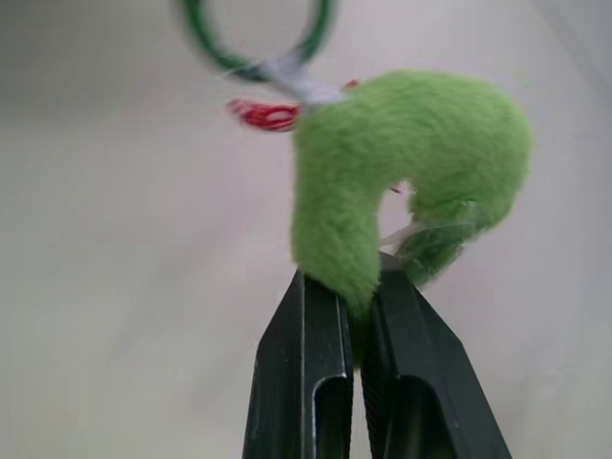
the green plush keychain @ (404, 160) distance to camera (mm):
72
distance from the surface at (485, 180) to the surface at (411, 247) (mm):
22
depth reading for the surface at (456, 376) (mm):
61
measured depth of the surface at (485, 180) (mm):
83
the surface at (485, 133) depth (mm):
76
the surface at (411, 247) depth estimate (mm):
91
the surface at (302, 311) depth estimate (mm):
65
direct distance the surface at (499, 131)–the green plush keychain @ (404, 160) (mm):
23
